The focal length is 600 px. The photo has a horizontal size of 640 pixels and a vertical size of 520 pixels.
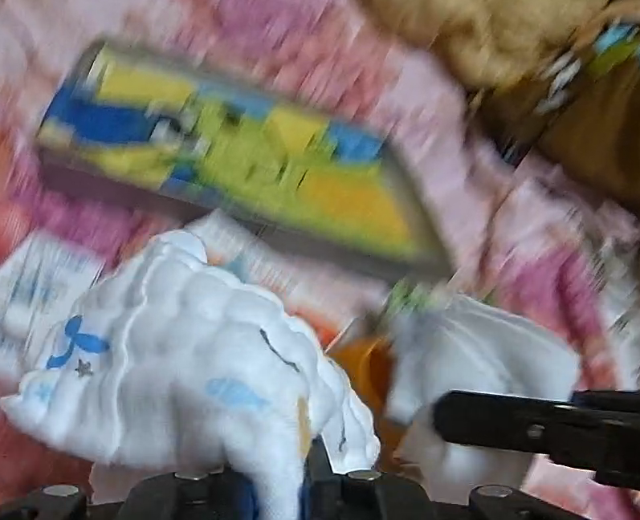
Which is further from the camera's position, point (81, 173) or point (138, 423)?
point (81, 173)

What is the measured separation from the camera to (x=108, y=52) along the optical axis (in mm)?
579

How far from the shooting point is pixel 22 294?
0.305 metres

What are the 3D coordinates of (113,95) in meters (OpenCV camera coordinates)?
(-0.200, -0.165, 0.553)

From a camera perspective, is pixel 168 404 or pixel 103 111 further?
pixel 103 111

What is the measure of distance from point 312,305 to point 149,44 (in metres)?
0.395

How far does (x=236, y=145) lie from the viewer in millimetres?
590

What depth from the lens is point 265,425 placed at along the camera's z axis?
4.71 inches

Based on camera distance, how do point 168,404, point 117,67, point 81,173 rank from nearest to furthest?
1. point 168,404
2. point 81,173
3. point 117,67

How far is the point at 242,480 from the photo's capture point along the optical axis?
0.110 m

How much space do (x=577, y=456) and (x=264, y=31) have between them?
0.656 metres

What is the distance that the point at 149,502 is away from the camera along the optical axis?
0.089m

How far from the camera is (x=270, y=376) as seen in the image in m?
0.131

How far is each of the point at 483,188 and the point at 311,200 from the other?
0.296 metres

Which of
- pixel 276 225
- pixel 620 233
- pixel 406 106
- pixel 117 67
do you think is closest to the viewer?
pixel 276 225

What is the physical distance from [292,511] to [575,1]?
0.916 meters

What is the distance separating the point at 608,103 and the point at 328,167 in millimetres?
385

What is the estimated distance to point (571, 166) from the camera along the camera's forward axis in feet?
2.310

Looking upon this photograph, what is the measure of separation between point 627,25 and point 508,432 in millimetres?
802

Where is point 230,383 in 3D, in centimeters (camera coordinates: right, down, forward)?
(-1.9, 2.7, 12.7)

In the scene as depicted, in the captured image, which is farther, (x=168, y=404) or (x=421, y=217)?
(x=421, y=217)

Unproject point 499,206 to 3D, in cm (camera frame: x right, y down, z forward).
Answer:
(22.5, -6.9, 73.4)

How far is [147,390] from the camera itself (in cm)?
13.1
